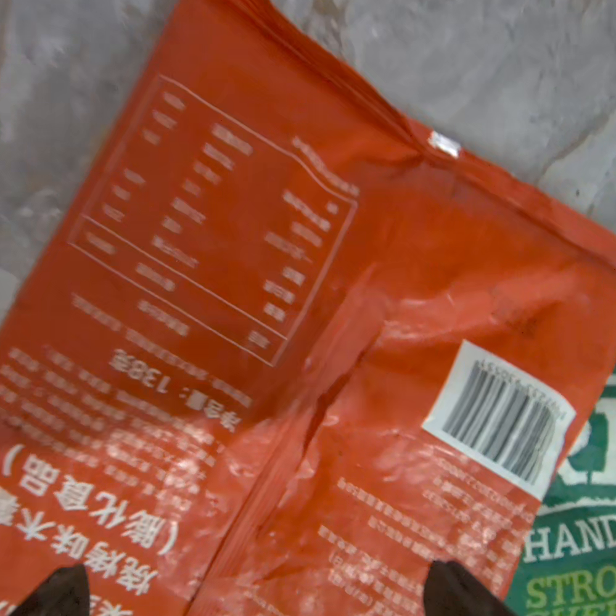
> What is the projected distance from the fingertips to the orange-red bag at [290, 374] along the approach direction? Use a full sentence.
Ignoring sideways offset, the orange-red bag at [290, 374] is ahead of the fingertips along the approach axis by 6.1 cm.
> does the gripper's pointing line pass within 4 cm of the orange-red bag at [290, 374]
yes
